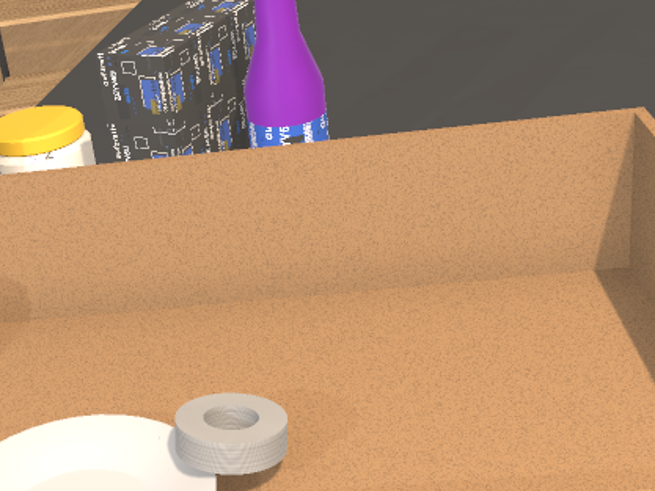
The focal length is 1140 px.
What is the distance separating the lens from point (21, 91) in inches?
106.16

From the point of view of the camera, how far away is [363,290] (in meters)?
0.84

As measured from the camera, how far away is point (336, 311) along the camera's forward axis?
820 mm

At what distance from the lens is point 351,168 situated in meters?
0.80

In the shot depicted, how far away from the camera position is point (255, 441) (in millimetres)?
623

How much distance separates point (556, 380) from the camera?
0.72 m

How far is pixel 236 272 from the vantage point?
2.728 feet

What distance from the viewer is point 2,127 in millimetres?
917

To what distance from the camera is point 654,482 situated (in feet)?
2.07
